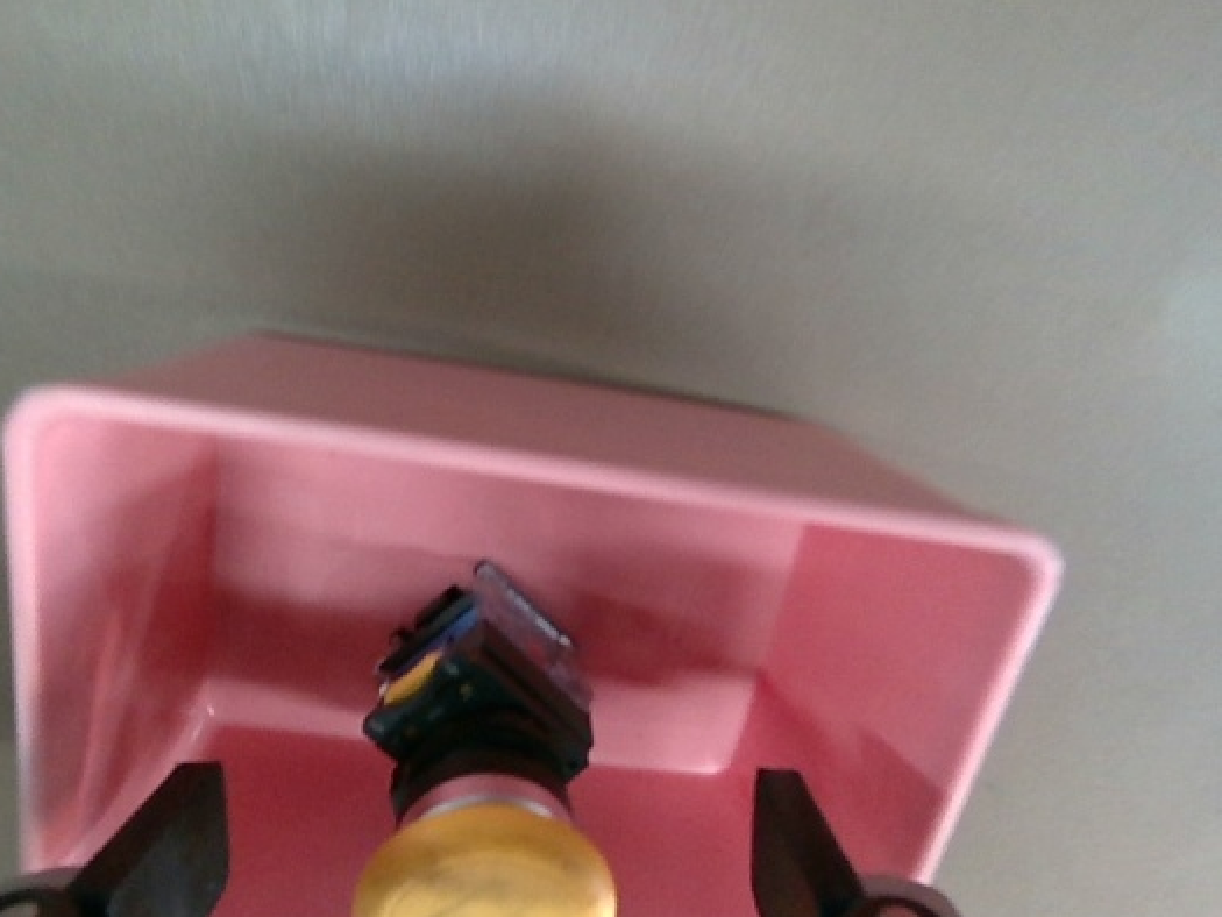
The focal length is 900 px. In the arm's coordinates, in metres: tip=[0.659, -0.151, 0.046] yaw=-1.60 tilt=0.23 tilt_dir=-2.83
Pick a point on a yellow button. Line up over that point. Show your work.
Yellow button: pixel (482, 908)
Going straight down, the gripper lands at: (498, 792)
Gap right in the picture: about -0.003 m
Gap up in the picture: about 0.008 m (measured in the arm's xy plane; from this camera angle, the point appears below the landing spot)
Picture right, in the arm's axes = (cos(yaw), sin(yaw)) = (cos(-1.60), sin(-1.60)) = (-0.029, -1.000)
Picture up, in the arm's axes = (-sin(yaw), cos(yaw)) = (1.000, -0.029)
Move = gap right * picture right + gap up * picture up = -0.003 * (-0.029, -1.000) + 0.008 * (1.000, -0.029) = (0.008, 0.003) m
New position = tip + move = (0.659, -0.151) + (0.008, 0.003) = (0.667, -0.148) m
Length of the move = sqrt(0.008^2 + 0.003^2) = 0.009 m
Lined up before the move (within 0.02 m)? 0.009 < 0.02, so yes
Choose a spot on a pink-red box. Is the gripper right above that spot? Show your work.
Pink-red box: pixel (110, 601)
Going straight down, the gripper lands at: (498, 792)
Gap right in the picture: about -0.060 m
Gap up in the picture: about 0.043 m
Picture right, in the arm's axes = (cos(yaw), sin(yaw)) = (cos(-1.60), sin(-1.60)) = (-0.029, -1.000)
Picture up, in the arm's axes = (-sin(yaw), cos(yaw)) = (1.000, -0.029)
Move = gap right * picture right + gap up * picture up = -0.060 * (-0.029, -1.000) + 0.043 * (1.000, -0.029) = (0.045, 0.059) m
New position = tip + move = (0.659, -0.151) + (0.045, 0.059) = (0.704, -0.092) m
Length of the move = sqrt(0.045^2 + 0.059^2) = 0.074 m
Lined up (within 0.02 m)? 0.074 >= 0.02, so no
